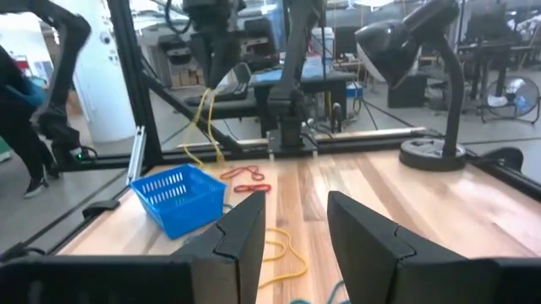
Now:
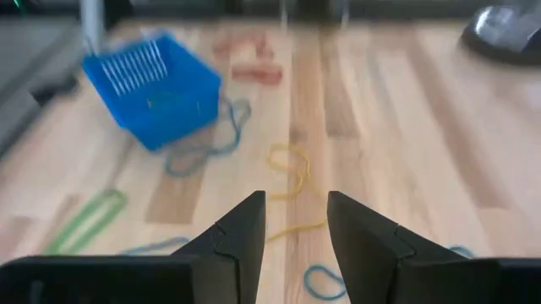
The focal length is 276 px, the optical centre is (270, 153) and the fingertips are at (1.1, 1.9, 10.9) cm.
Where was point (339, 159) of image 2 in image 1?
[313, 234]
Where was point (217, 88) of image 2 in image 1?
[222, 193]
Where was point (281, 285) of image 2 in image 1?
out of view
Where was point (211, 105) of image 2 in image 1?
[219, 204]
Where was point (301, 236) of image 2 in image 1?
[285, 283]
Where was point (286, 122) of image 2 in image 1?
[274, 214]
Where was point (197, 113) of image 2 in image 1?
[208, 209]
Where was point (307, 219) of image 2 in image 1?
[289, 271]
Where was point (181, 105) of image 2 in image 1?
[198, 199]
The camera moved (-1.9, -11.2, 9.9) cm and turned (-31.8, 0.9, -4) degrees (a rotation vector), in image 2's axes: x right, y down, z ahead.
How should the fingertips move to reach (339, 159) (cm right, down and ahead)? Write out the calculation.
Match in image 1: (313, 234)
Lens distortion: small
With the camera's turn undone = (313, 234) rotated by (31.8, -0.9, 4) degrees = (308, 80)
Disparity in y = 80 - 159 = -79 px
Pixels from centre = 80 - 153 = -73 px
Depth = (focal length × move down - pixels from centre × move ahead) / disparity = (276 × (-11.2) - (-73) × 9.9) / (-79) = (-3091.2 - (-722.7)) / (-79) = -2368.5 / (-79) = 30.0 cm
Right of the camera = (x - centre x) × depth / focal length = (339 - 270) × 30.0 / 276 = 7.5 cm
Down from the camera = (y - centre y) × depth / focal length = (159 - 153) × 30.0 / 276 = 0.7 cm
From the fingertips = (right, down, depth) - fingertips = (7.5, 0.7, 30.0) - (1.1, 1.9, 10.9) = (6.4, -1.2, 19.1) cm
Between the fingers? no
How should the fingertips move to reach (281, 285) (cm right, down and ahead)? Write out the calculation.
Match in image 1: out of view, so can't triangulate
Depth ≈ 21.7 cm
Right of the camera = (x - centre x) × depth / focal length = (281 - 270) × 21.7 / 276 = 0.9 cm
Down from the camera = (y - centre y) × depth / focal length = (285 - 153) × 21.7 / 276 = 10.4 cm
From the fingertips = (right, down, depth) - fingertips = (0.9, 10.4, 21.7) - (1.1, 1.9, 10.9) = (-0.2, 8.5, 10.8) cm
Between the fingers? no
